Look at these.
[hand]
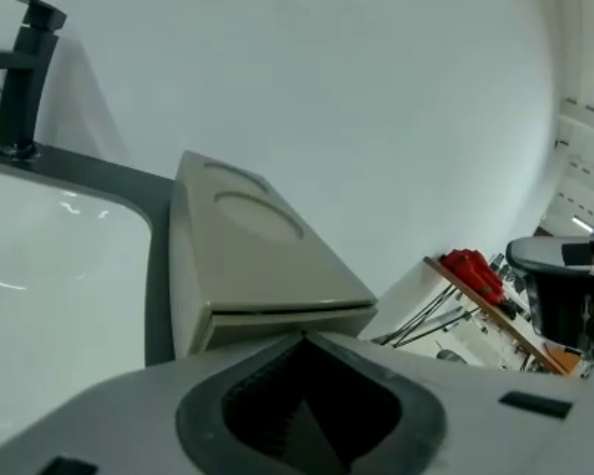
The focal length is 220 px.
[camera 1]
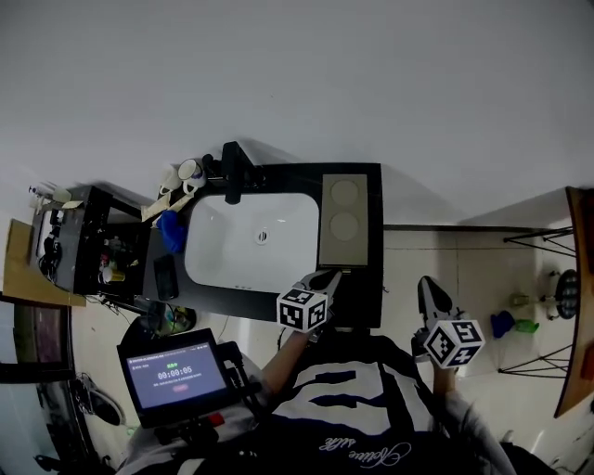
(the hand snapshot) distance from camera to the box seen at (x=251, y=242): 5.3 inches
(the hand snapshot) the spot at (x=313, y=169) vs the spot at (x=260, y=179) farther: the spot at (x=313, y=169)
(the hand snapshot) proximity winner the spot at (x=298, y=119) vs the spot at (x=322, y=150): the spot at (x=298, y=119)
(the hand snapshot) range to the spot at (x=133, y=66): 8.0 inches
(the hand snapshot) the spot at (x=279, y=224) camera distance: 7.3 inches
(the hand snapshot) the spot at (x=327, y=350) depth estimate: 3.4 inches
